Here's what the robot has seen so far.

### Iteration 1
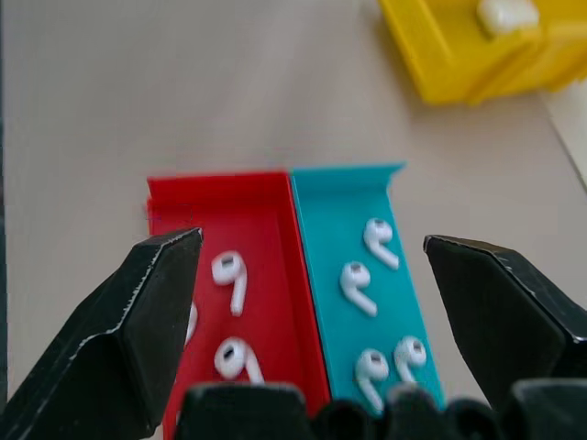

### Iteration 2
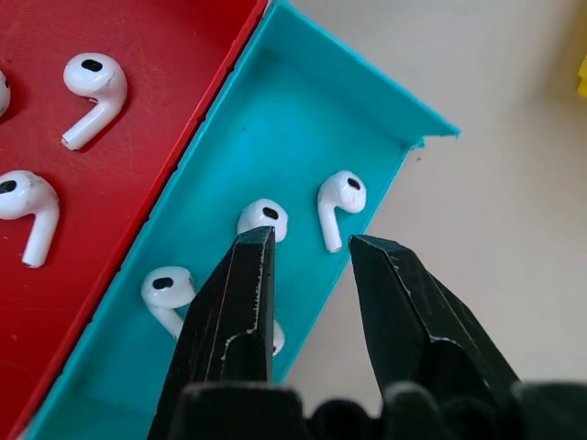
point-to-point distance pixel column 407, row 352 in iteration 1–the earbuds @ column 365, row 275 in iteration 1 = 1.8 inches
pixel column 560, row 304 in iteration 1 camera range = 2.4 inches
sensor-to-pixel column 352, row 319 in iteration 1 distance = 8.0 inches
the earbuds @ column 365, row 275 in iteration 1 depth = 8.2 inches
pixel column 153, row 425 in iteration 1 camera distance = 2.6 inches
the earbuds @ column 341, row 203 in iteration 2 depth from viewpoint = 6.0 inches
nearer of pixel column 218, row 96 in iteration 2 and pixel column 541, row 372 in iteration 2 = pixel column 218, row 96 in iteration 2
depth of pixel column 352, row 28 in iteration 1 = 11.6 inches
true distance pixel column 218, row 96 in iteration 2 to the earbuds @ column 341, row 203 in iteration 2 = 2.6 inches
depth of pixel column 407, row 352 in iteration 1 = 7.7 inches
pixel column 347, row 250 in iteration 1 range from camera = 8.6 inches
